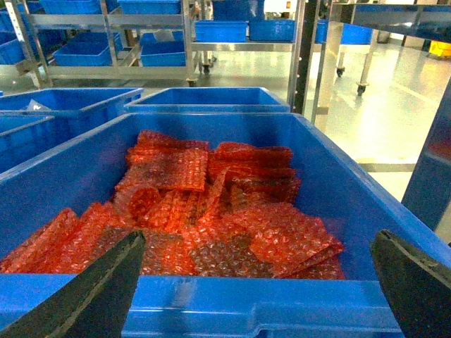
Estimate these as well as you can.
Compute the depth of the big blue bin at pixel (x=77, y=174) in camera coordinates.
approximately 36.8 cm
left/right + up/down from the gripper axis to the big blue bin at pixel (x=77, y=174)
left 21.2 cm and down 11.5 cm
